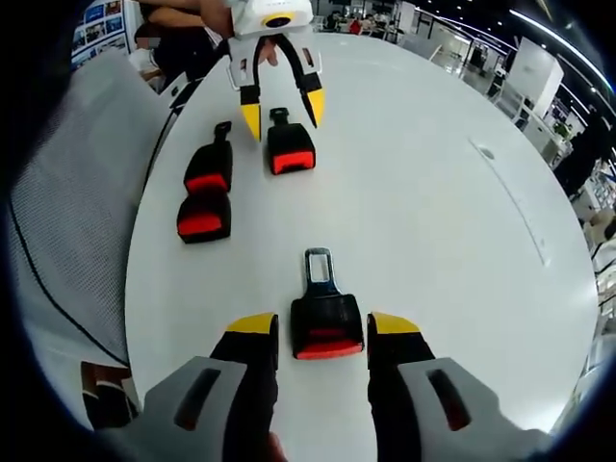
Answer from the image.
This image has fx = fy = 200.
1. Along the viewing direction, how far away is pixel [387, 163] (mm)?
239 mm
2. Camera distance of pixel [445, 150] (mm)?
272 mm
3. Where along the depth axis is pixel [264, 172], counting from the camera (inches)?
8.7 in
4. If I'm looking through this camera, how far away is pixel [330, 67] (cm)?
40.6 cm
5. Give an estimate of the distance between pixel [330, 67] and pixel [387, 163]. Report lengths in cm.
37.9 cm
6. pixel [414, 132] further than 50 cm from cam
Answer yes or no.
no
